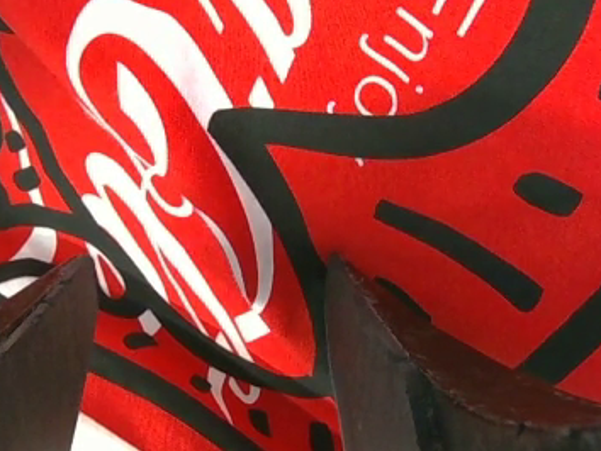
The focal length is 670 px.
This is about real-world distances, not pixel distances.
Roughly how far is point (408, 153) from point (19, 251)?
0.14 m

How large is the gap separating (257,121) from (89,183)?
0.206 feet

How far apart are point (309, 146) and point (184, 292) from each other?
63 mm

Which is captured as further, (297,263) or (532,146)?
(297,263)

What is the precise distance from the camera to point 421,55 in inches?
4.56

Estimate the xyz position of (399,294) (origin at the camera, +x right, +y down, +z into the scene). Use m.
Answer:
(0.020, 0.014, 0.142)

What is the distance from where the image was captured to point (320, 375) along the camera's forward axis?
0.17m

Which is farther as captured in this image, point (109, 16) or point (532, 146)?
point (109, 16)

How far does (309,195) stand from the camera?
0.14 meters

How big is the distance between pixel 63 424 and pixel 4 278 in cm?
10.2

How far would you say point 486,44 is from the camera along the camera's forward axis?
0.11 m

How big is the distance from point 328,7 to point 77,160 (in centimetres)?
8.8

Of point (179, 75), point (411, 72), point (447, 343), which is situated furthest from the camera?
point (179, 75)

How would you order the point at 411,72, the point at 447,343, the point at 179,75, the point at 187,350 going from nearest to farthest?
the point at 447,343 → the point at 411,72 → the point at 179,75 → the point at 187,350

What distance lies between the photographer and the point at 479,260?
5.11 inches

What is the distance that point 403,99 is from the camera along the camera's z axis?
4.78 inches

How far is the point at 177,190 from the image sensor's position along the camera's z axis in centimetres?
15.9

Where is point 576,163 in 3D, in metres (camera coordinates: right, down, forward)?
(0.045, -0.010, 0.113)

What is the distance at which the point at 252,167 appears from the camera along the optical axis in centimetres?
14.5

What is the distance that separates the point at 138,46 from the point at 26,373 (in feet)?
0.25

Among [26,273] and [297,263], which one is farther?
[26,273]

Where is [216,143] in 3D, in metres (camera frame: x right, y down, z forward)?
(-0.019, -0.018, 0.147)

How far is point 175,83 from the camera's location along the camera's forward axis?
0.471 feet
